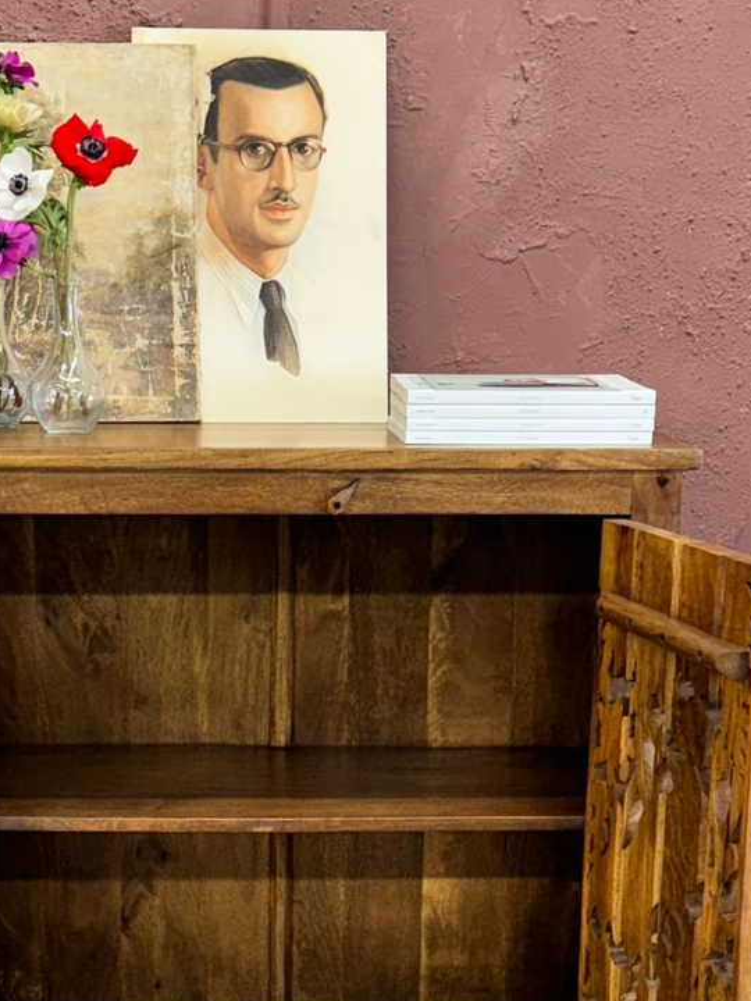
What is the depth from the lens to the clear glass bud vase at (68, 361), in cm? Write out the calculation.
Edge pixels: (71, 182), (69, 435)
Real size across the view ≈ 30.7 cm
Size in the image = sqrt((71 - 69)^2 + (435 - 182)^2) = 253 px
Focal length ≈ 1820 px
Distance = focal length * real size / size in the image = 1820 * 30.7 / 253 = 220.8 cm
